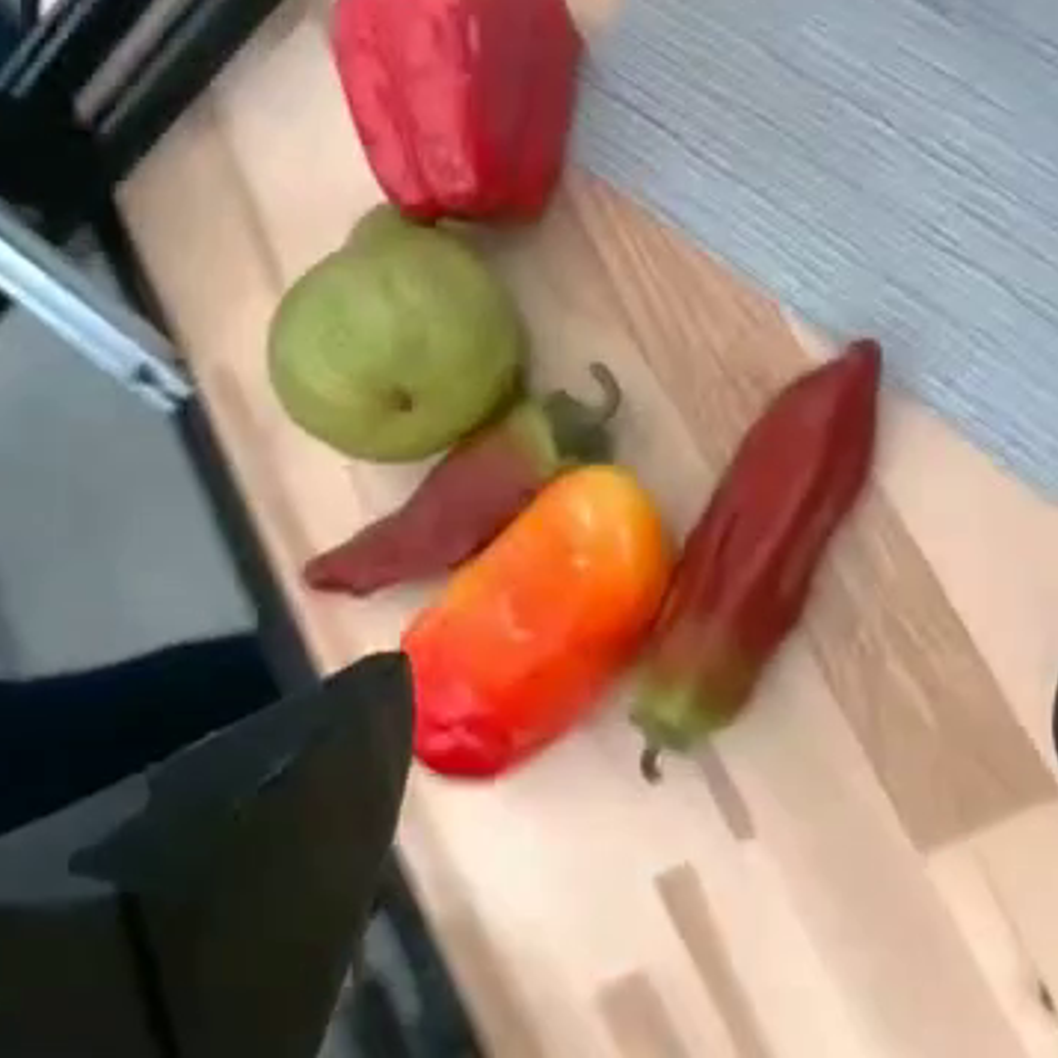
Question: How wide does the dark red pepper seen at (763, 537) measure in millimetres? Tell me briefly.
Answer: Around 38 mm, I'd say.

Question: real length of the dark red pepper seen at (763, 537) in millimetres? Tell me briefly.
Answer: Estimated 153 mm.

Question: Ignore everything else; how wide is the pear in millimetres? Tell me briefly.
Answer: It's about 81 mm across.

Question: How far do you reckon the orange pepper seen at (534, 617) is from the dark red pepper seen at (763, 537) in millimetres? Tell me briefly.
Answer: About 72 mm apart.

